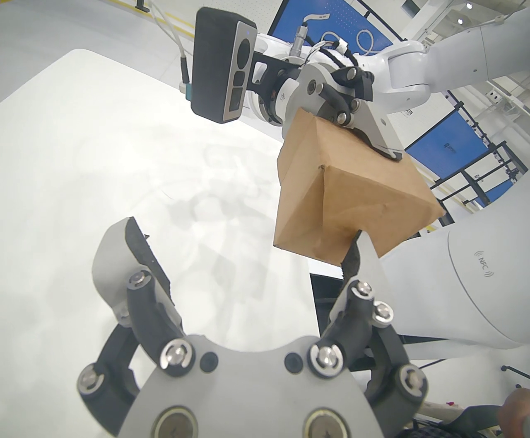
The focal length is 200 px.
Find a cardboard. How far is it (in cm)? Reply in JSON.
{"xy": [339, 187], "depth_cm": 10.6}
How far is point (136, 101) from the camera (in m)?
0.413
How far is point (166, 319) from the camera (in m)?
0.070
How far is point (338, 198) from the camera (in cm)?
10.9
